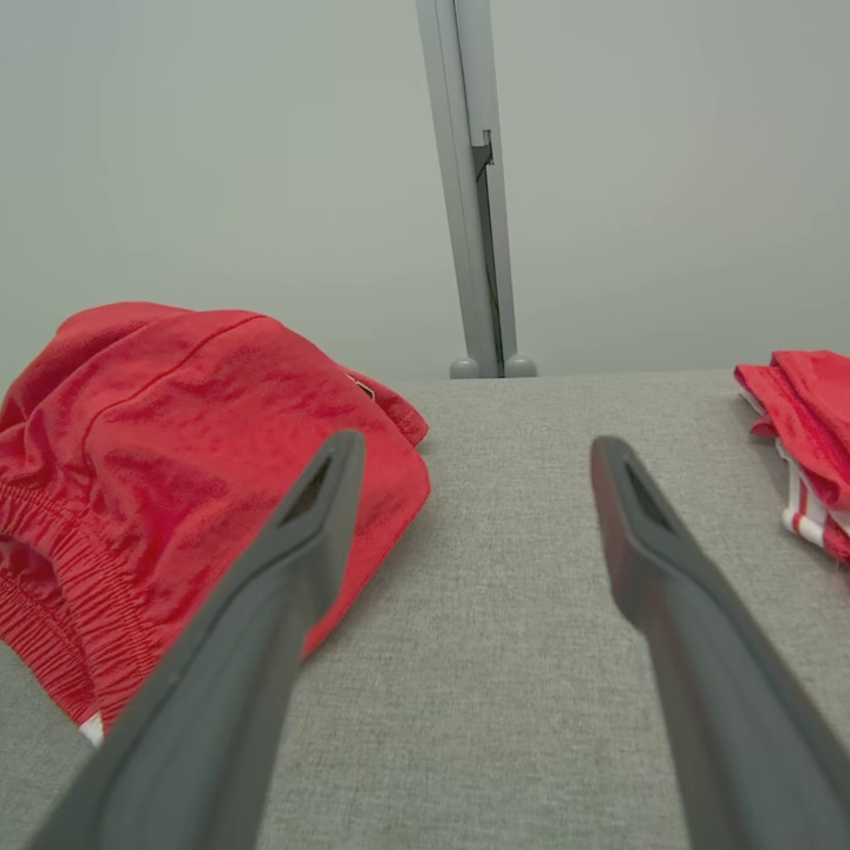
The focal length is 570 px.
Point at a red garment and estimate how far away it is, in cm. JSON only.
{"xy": [174, 409], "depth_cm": 21.7}
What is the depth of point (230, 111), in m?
0.60
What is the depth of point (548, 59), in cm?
54.3
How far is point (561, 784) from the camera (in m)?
0.18
